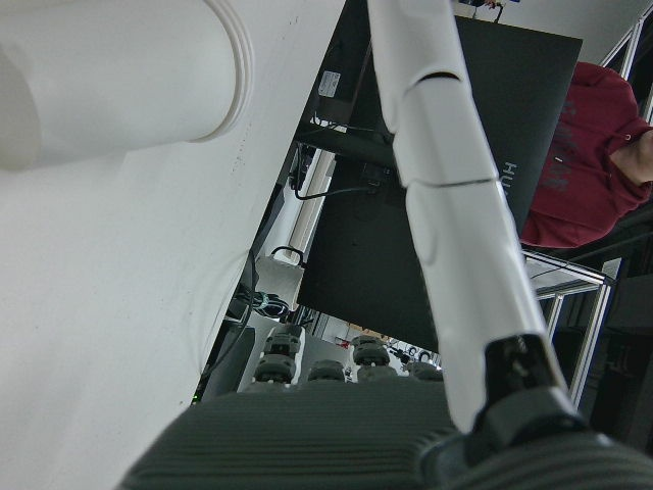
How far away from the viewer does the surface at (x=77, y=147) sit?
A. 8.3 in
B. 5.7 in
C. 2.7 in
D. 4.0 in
A.
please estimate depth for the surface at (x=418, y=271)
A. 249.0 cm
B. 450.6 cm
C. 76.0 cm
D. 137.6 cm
C.
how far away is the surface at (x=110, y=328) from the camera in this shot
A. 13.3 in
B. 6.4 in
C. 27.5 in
A.
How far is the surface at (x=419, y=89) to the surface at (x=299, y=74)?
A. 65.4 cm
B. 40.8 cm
B.
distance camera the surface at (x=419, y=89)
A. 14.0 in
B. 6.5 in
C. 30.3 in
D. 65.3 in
B.
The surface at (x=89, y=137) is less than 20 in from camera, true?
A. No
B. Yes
B.
